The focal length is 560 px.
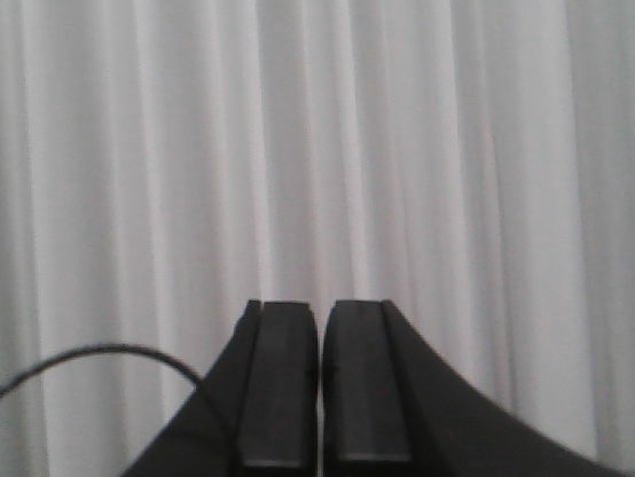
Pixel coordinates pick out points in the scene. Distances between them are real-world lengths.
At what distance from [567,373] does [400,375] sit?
83.4 centimetres

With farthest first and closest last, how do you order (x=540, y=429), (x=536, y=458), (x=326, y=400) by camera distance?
(x=540, y=429), (x=326, y=400), (x=536, y=458)

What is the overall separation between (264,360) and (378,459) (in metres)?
0.027

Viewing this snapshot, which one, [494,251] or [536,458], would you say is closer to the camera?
[536,458]

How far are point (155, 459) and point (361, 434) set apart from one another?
0.093 feet

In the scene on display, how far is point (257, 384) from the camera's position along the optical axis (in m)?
0.089

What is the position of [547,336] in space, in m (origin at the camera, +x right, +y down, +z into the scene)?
(0.335, 0.142, 0.831)

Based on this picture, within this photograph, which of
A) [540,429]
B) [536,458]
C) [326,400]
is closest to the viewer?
[536,458]

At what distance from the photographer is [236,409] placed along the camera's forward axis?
0.082m

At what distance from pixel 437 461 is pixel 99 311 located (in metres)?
0.807

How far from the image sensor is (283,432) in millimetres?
79

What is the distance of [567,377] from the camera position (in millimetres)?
830

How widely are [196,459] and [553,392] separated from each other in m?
0.860

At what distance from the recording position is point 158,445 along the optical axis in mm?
74

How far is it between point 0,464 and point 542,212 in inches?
33.81

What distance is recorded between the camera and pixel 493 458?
6.7 cm

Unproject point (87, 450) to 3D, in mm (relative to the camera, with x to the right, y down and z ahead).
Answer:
(-320, 293, 808)

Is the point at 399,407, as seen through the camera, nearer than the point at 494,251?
Yes

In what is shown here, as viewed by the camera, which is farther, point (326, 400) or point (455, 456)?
point (326, 400)

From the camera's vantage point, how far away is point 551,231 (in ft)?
2.703

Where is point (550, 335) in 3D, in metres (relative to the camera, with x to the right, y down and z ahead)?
(0.340, 0.141, 0.831)

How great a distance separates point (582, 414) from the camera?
0.827 meters

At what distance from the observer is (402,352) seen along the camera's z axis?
3.75 inches
